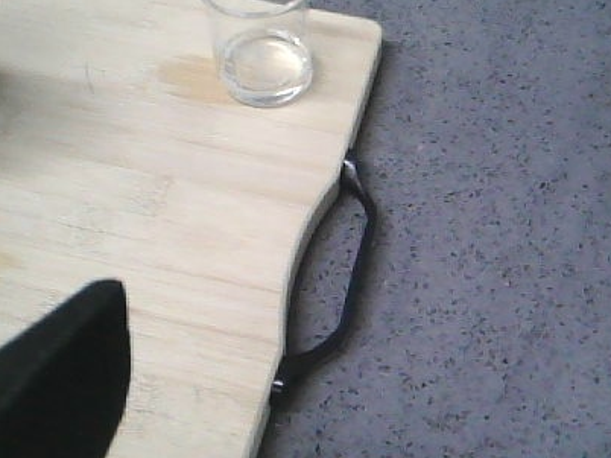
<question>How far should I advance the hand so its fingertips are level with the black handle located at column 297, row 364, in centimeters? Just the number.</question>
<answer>12.3</answer>
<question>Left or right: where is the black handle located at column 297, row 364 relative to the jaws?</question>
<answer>left</answer>
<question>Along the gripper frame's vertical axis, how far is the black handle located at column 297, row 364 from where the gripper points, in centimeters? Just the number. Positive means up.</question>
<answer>-10.3</answer>
